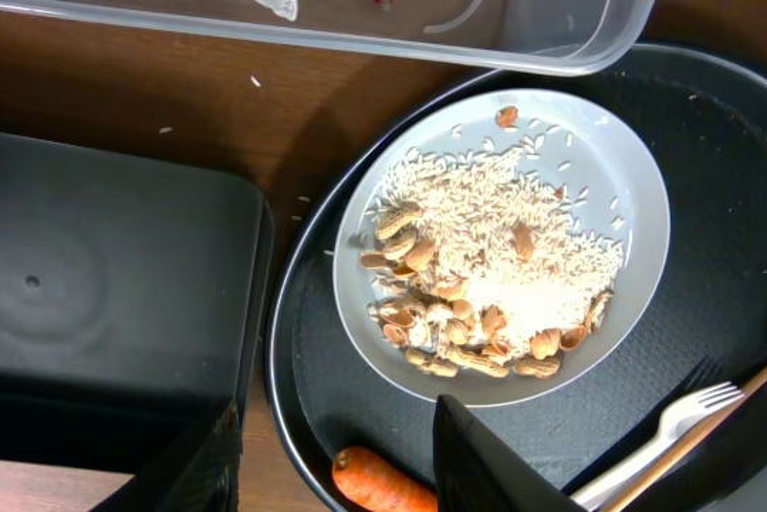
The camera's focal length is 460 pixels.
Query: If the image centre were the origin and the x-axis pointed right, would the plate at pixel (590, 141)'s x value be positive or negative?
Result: Positive.
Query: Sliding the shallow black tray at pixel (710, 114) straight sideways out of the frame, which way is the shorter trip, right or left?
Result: Right.
